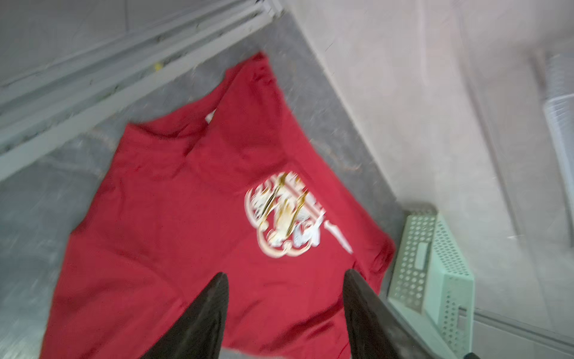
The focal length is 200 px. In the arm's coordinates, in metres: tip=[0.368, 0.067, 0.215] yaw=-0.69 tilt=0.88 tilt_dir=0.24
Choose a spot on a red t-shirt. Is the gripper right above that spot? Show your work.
Red t-shirt: at (222, 196)
Going straight down, the gripper lands at: (191, 243)
Error right in the picture ≈ 0.035 m
Error up in the picture ≈ 0.056 m
Picture right, in the arm's axes = (cos(yaw), sin(yaw)) = (cos(-0.69), sin(-0.69)) = (0.771, -0.637)
Picture up, in the arm's axes = (-sin(yaw), cos(yaw)) = (0.637, 0.771)
Move = error right × picture right + error up × picture up = 0.035 × (0.771, -0.637) + 0.056 × (0.637, 0.771) = (0.063, 0.021) m
New position = tip + move = (0.368, 0.067) + (0.063, 0.021) = (0.431, 0.088) m
Distance to move = √(0.063² + 0.021²) = 0.066 m
Lined up (within 0.02 m)? 0.066 ≥ 0.02, so no
